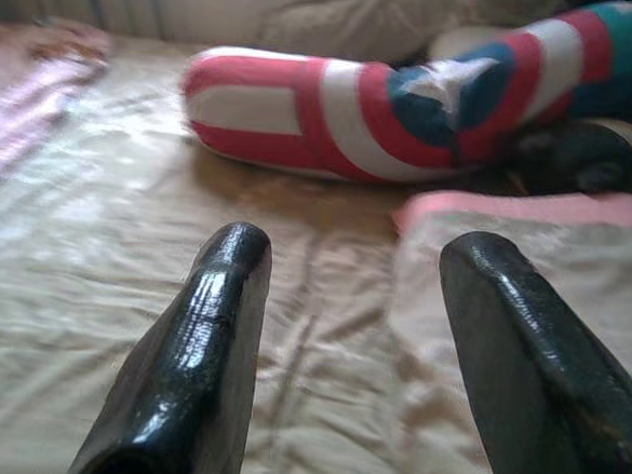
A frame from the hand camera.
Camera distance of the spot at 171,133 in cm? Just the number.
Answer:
92.8
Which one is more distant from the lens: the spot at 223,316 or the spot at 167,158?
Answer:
spot at 167,158
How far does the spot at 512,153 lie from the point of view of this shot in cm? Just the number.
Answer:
71.0
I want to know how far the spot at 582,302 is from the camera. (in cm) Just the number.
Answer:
45.0
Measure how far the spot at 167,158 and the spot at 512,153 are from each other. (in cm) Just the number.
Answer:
63.9
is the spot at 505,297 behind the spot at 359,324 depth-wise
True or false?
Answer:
False.
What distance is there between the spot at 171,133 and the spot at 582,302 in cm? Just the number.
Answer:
81.9
